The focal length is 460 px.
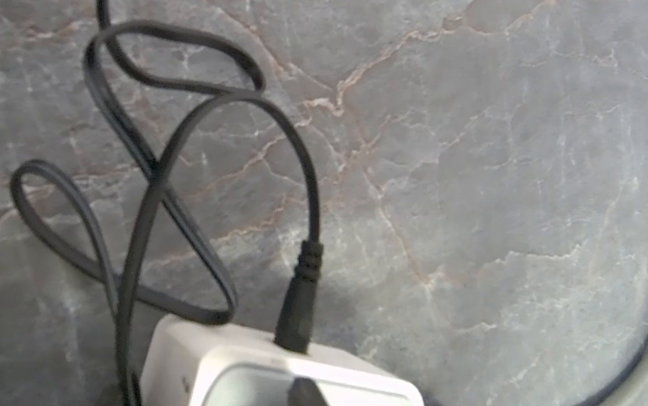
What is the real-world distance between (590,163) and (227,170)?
18.5cm

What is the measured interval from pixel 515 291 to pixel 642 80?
0.138 m

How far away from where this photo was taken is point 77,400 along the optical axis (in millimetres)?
94

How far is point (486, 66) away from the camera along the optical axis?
186mm

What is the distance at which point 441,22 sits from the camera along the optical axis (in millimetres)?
167

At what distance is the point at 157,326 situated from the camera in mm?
105

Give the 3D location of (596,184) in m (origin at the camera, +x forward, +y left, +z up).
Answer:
(0.246, -0.114, 0.010)

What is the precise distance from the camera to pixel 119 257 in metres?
0.097

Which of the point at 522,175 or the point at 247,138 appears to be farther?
the point at 522,175

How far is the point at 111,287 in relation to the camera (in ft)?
0.316

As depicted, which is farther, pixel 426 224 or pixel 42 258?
pixel 426 224

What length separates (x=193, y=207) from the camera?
4.29 inches

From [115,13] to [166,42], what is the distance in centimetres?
1.3

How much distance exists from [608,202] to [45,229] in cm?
24.5

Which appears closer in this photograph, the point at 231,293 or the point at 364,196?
the point at 231,293

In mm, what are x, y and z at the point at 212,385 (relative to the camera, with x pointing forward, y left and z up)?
(88, 21, -31)

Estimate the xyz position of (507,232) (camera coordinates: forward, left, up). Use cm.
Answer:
(20.0, -6.4, -0.9)

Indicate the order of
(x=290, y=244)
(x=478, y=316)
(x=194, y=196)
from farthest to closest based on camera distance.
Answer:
1. (x=478, y=316)
2. (x=290, y=244)
3. (x=194, y=196)

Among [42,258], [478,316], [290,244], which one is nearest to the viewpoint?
[42,258]

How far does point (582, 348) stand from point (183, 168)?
20.3 cm

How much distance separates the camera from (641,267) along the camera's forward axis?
279 millimetres

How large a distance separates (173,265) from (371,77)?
0.080 m

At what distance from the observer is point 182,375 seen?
8.9 centimetres
